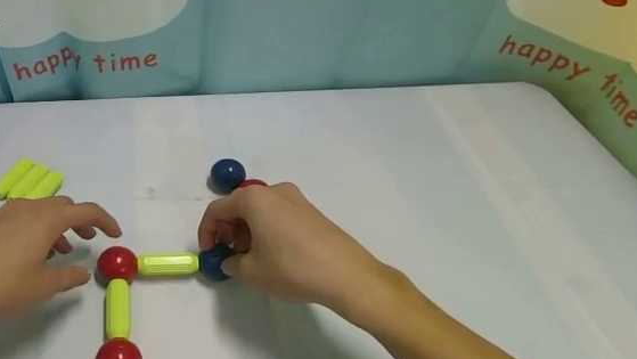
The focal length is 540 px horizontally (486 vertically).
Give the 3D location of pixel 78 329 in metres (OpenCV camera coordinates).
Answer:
(-0.187, 0.137, 0.421)

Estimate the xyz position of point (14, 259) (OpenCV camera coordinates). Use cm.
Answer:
(-18.6, 6.1, 31.4)

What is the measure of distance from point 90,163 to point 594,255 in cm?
47.6

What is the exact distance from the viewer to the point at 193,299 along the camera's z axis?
0.467 meters

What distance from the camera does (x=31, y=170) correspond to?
497mm

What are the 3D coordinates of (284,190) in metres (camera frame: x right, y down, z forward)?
(-0.024, 0.009, 0.415)

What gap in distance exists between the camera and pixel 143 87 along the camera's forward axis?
614mm

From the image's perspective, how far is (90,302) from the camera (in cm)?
43.8

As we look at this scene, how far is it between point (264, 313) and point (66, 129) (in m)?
0.298

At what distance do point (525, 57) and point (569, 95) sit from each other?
0.230 feet

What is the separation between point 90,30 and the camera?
0.547 m

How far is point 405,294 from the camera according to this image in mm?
378

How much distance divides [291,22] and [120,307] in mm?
377

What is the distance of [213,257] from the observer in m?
0.460

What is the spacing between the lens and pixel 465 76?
79.2cm

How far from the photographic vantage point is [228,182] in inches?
21.31
